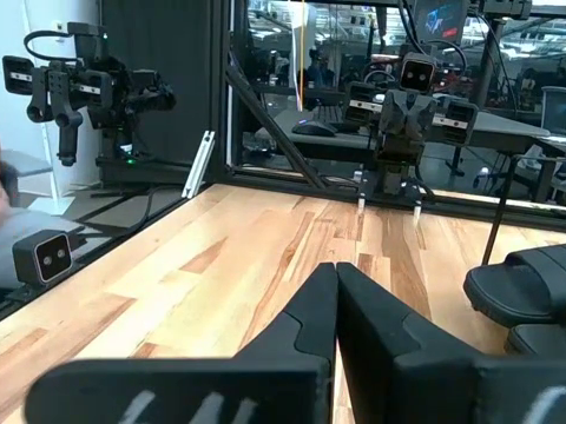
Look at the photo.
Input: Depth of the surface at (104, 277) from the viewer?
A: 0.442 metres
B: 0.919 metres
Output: A
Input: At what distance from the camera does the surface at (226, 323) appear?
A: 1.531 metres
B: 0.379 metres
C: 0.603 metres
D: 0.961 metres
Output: B
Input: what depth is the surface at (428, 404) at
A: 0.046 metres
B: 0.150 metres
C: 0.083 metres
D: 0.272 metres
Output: A
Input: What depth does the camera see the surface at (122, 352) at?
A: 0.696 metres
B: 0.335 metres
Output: B
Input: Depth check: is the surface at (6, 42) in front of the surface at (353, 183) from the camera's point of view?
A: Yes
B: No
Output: B
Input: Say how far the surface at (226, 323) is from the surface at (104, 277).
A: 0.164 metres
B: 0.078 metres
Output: A
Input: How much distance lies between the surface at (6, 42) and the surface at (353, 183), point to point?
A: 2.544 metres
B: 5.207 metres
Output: A
